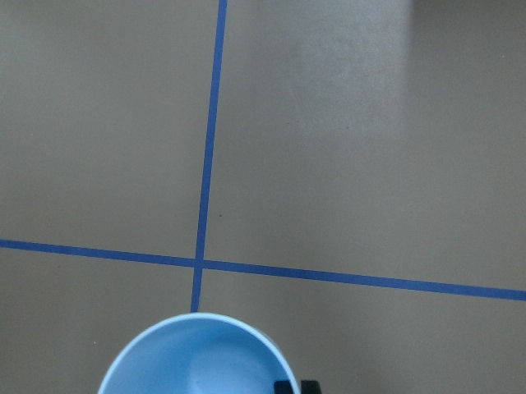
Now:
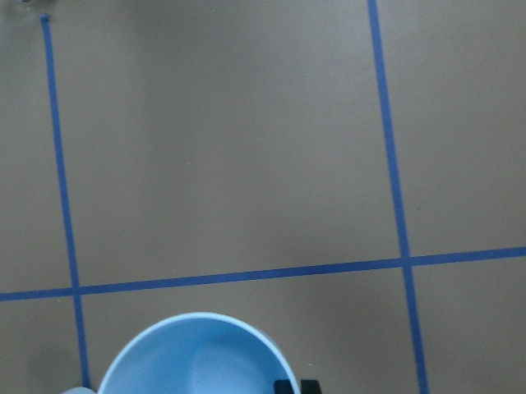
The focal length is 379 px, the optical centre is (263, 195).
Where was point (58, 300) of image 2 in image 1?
out of view
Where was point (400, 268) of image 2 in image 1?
[192, 269]
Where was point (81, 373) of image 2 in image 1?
out of view
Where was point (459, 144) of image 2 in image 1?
[268, 162]
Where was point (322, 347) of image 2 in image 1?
[109, 328]
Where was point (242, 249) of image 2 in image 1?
[59, 223]
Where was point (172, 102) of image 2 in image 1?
[27, 74]
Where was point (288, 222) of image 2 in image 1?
[104, 206]
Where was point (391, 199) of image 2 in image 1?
[197, 202]
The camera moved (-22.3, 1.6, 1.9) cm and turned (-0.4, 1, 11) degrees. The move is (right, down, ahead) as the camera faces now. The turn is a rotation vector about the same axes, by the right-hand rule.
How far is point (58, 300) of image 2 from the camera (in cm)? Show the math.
Match in image 1: out of view, so can't triangulate
Depth by eye: about 47.1 cm
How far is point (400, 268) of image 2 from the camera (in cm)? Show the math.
Match in image 1: (192, 269)
Lens distortion: small
With the camera's turn undone = (192, 269) rotated by (0.4, -1, -11) degrees = (201, 279)
Parallax in x = 201 - 400 = -199 px
Pixels from centre = 201 - 263 = -62 px
Depth = (focal length * move right - pixels from centre * move ahead) / parallax = (379 * (-22.3) - (-62) * 1.9) / (-199) = (-8451.7 - (-117.8)) / (-199) = -8333.9 / (-199) = 41.9 cm
